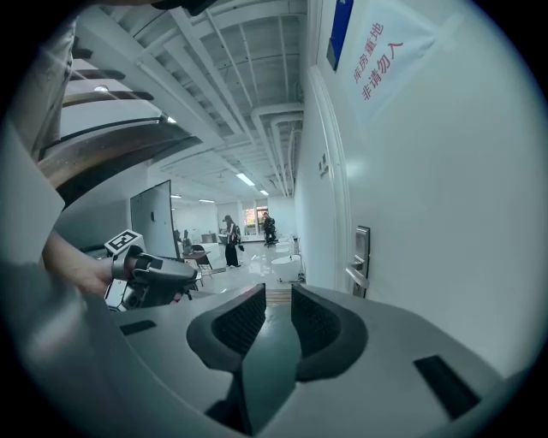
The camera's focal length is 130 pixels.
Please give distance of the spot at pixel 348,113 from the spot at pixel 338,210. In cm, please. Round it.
That's roughly 37 cm.
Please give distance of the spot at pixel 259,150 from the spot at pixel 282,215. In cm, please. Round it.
That's roughly 261 cm.
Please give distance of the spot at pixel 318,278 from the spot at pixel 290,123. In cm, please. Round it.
That's roughly 170 cm.
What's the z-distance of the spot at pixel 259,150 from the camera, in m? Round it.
Estimated at 2.43 m.
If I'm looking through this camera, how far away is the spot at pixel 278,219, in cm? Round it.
Its depth is about 471 cm.
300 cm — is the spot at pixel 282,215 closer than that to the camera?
No
